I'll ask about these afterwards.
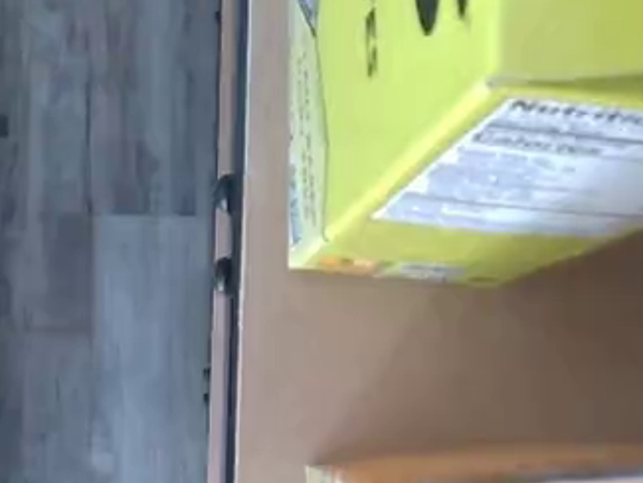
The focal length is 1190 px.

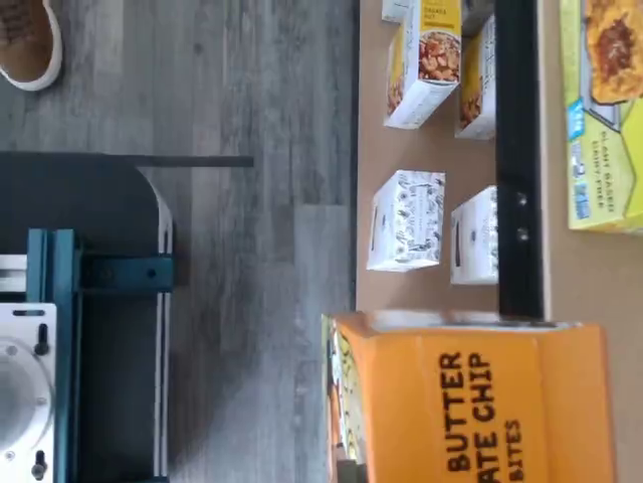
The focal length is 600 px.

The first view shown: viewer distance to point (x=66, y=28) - 102 centimeters
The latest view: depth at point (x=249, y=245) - 103 centimeters
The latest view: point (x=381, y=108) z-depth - 100 centimeters
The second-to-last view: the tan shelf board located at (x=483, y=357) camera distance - 27 centimeters
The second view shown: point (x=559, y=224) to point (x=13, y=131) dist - 97 centimeters
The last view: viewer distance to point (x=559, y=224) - 32 centimeters
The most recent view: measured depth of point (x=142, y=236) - 69 centimeters
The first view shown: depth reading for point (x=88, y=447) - 96 centimeters
